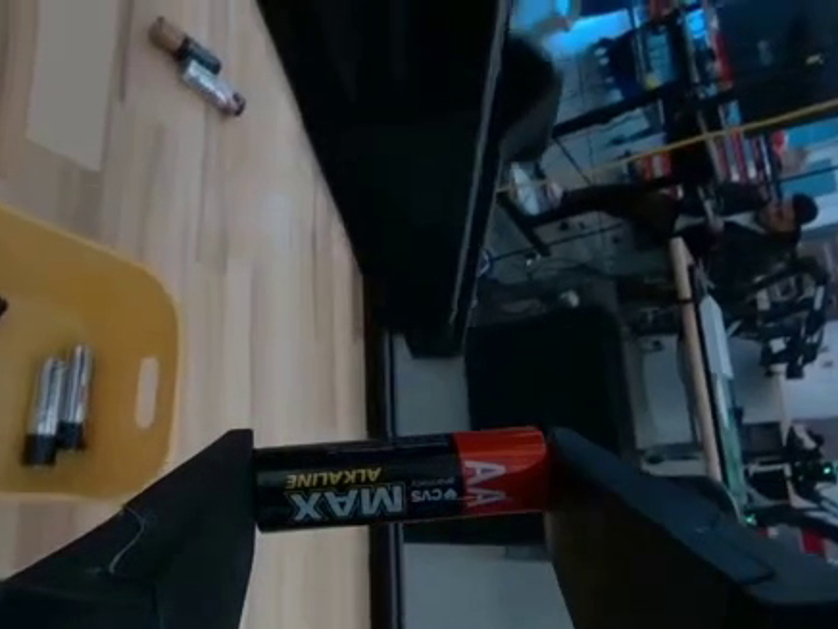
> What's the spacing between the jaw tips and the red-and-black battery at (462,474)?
About 1.6 cm
